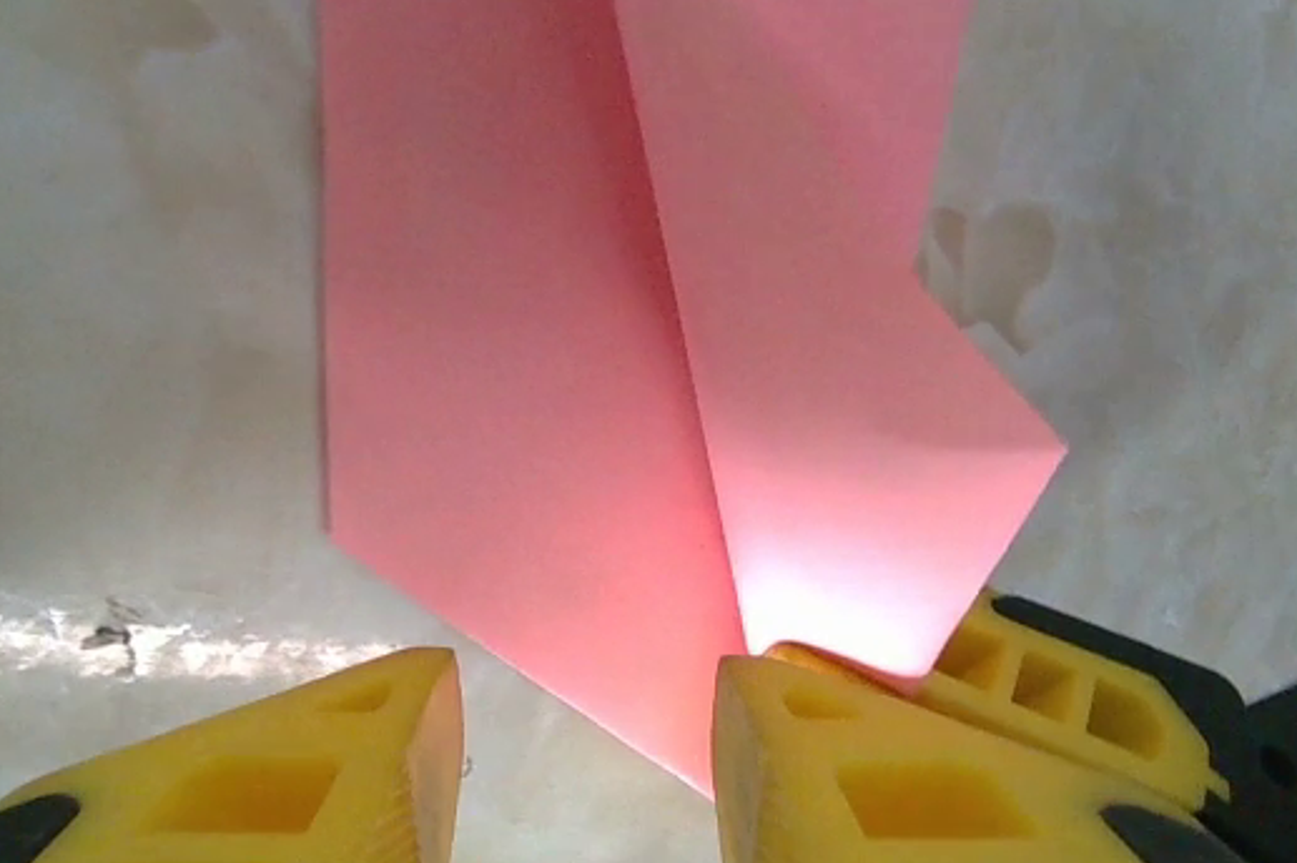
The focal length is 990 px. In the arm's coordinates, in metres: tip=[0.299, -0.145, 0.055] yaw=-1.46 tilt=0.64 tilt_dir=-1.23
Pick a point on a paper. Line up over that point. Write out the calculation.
Paper: pixel (661, 420)
Spot straight below the gripper: (394, 523)
Error right in the picture ≈ 0.043 m
Error up in the picture ≈ 0.005 m
Picture right, in the arm's axes = (cos(yaw), sin(yaw)) = (cos(-1.46), sin(-1.46)) = (0.111, -0.994)
Picture up, in the arm's axes = (-sin(yaw), cos(yaw)) = (0.994, 0.111)
Move = error right * picture right + error up * picture up = 0.043 * (0.111, -0.994) + 0.005 * (0.994, 0.111) = (0.010, -0.042) m
Target = tip + move = (0.299, -0.145) + (0.010, -0.042) = (0.309, -0.187) m
Distance to move = sqrt(0.010^2 + (-0.042)^2) = 0.043 m
Lined up before moving (within 0.02 m)? 0.043 >= 0.02, so no
